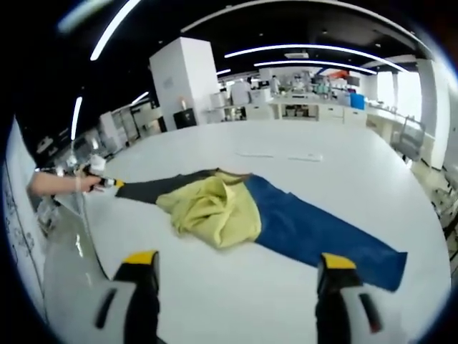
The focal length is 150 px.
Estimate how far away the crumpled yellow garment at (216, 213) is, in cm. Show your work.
Physical size: about 18.7 cm
Opposite edges: (176, 231), (253, 198)
Size in pixels = sqrt((253 - 176)^2 + (231 - 198)^2) = 84 px
Distance from the camera = focal length * physical size / size in pixels = 150 * 18.7 / 84 = 33.4 cm
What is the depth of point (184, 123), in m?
2.47
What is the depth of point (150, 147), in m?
1.04
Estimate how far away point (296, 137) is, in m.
0.64
